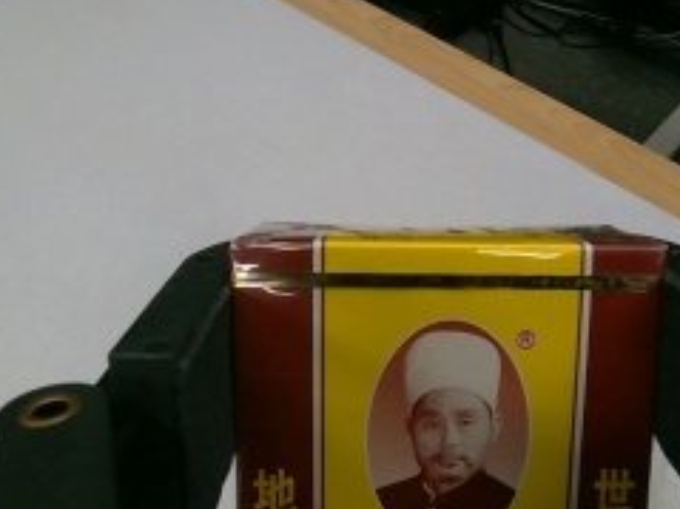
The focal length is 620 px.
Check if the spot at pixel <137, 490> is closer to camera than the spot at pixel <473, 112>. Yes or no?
Yes.
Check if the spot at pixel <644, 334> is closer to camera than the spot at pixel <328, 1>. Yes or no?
Yes.
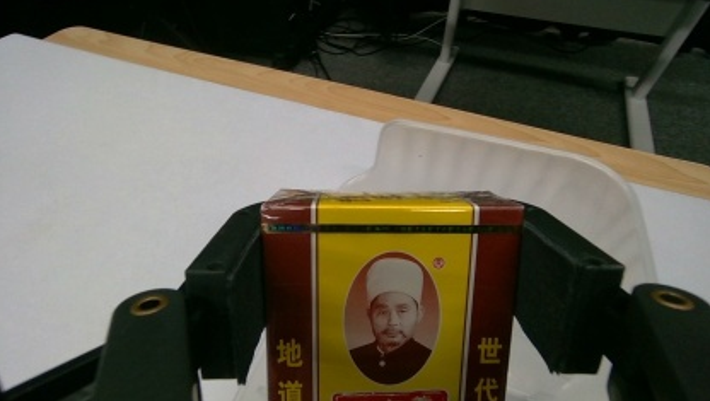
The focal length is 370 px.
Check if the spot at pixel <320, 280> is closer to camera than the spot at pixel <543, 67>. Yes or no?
Yes.
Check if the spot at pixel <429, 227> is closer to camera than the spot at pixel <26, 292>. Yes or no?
Yes.
